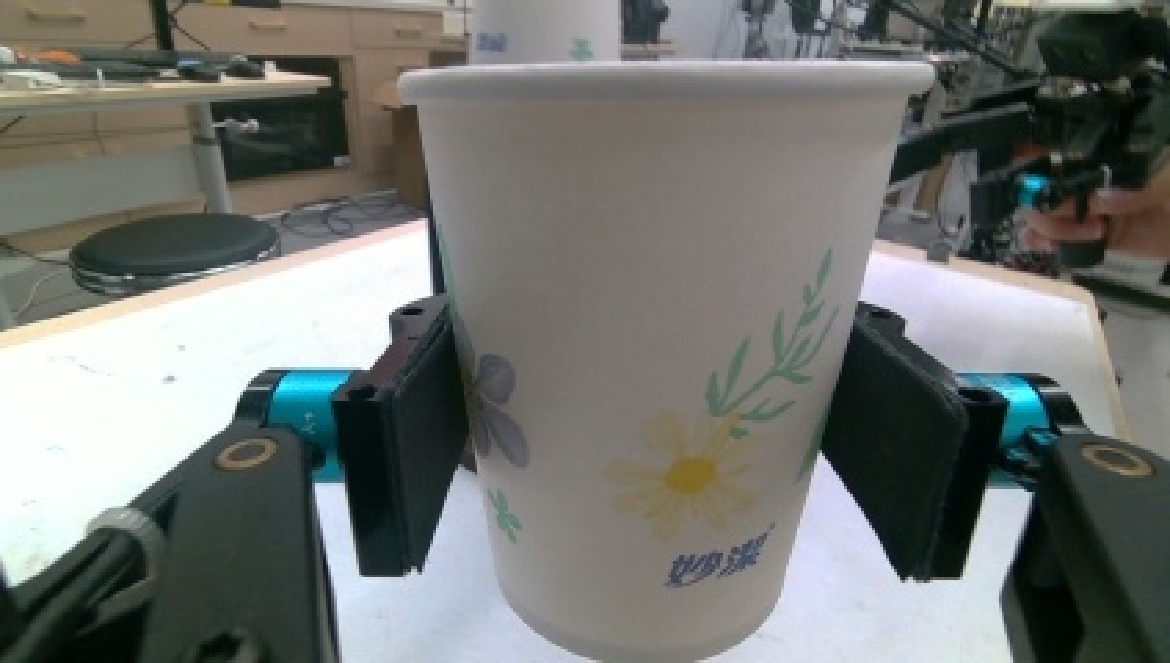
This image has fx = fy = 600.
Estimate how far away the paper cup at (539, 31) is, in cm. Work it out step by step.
Real size ≈ 5.1 cm
Edge pixels: (473, 31), (619, 31)
Apparent size = 619 - 473 = 146 px
Depth = focal length · real size / apparent size = 600 · 5.1 / 146 = 21.0 cm
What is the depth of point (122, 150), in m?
1.57
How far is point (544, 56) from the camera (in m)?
0.20
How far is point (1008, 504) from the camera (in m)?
0.26
